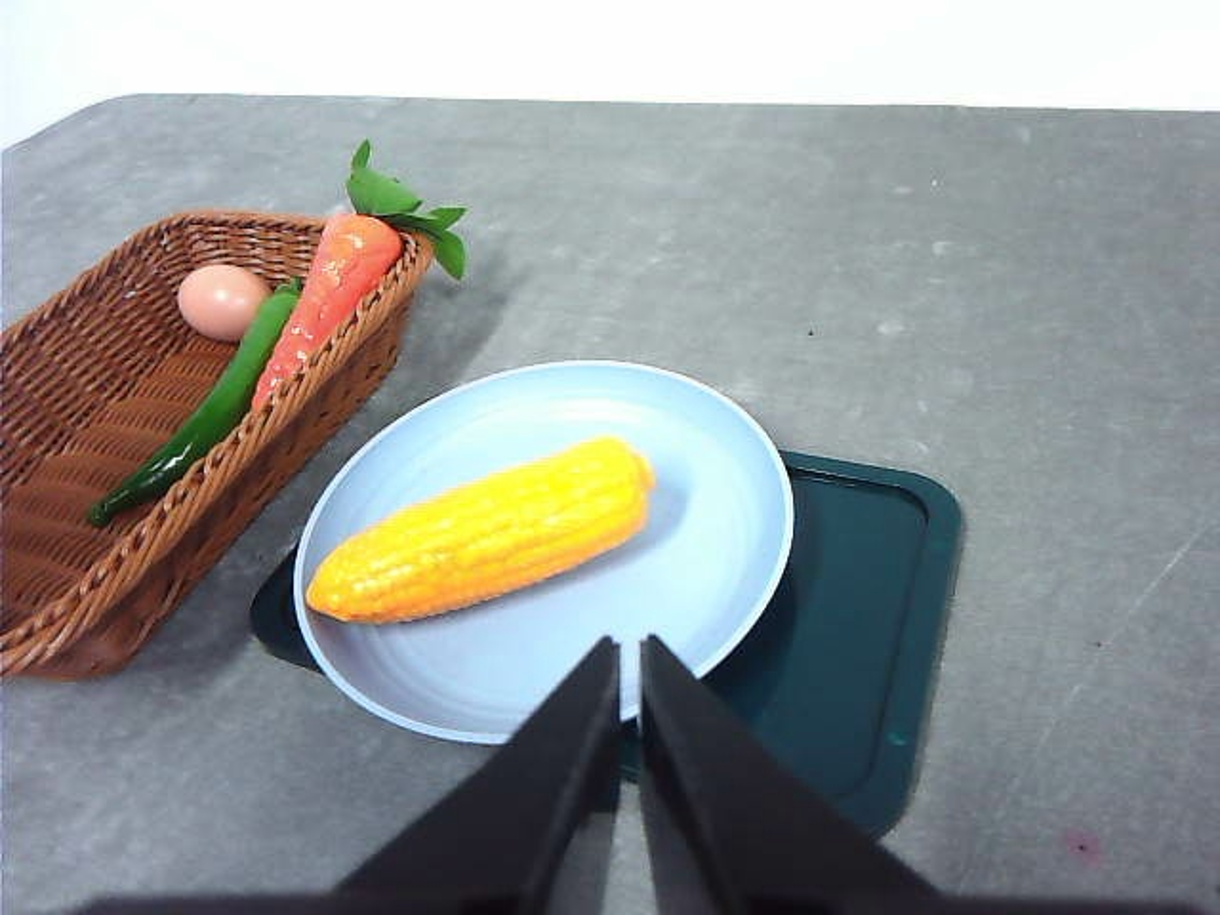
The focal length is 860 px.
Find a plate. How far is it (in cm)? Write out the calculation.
Location: (464, 675)
Edges: (294, 593), (792, 504)
Apparent span = √((792 − 294)² + (593 − 504)²) = 506 px
True span ≈ 19.2 cm
Distance from the camera = focal length × true span / apparent span = 860 × 19.2 / 506 = 32.6 cm
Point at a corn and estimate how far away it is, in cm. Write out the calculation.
Location: (536, 519)
Edges: (310, 602), (652, 478)
Apparent span = √((652 − 310)² + (602 − 478)²) = 364 px
True span ≈ 13.5 cm
Distance from the camera = focal length × true span / apparent span = 860 × 13.5 / 364 = 31.9 cm
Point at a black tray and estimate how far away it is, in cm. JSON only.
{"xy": [828, 677], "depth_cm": 30.7}
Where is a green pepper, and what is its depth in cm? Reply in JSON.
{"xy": [225, 401], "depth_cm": 43.0}
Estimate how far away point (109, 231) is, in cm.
65.8
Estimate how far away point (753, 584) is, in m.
0.32
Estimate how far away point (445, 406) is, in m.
0.40
